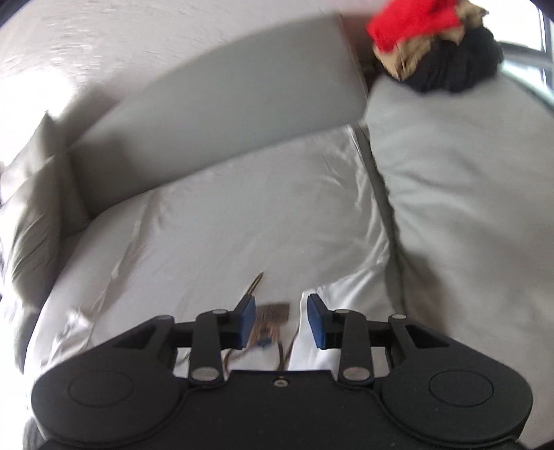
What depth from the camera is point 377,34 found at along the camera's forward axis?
12.29 inches

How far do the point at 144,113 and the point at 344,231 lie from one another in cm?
54.7

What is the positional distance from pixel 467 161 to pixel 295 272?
8.15 inches

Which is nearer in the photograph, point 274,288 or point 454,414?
point 454,414

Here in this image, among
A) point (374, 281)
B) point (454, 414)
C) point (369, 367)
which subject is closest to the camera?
point (454, 414)

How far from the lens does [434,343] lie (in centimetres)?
6.9

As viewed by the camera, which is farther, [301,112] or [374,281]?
[301,112]

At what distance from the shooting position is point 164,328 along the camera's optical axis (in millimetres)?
78

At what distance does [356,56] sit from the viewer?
1.224 feet

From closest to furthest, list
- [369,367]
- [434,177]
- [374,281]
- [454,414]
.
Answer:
[454,414] → [369,367] → [374,281] → [434,177]

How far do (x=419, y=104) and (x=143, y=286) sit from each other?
0.46 metres

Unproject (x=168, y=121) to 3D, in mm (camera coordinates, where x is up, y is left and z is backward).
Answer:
(267, 257, -494)

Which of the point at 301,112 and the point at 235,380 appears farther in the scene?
the point at 301,112

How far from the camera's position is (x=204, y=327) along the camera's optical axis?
0.266ft

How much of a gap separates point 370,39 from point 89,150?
2.592 ft

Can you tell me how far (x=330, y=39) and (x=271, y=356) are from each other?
502 mm

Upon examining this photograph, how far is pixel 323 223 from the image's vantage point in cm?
27.8

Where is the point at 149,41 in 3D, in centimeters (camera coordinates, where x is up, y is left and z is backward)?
(52.3, 35.0, -45.4)

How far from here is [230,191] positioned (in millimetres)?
383

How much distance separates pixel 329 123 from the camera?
0.43m

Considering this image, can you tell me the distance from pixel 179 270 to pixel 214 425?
0.29 metres

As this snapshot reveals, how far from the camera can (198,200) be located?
400 mm

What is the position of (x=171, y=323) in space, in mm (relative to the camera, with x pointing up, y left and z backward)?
(-30, 39, -82)
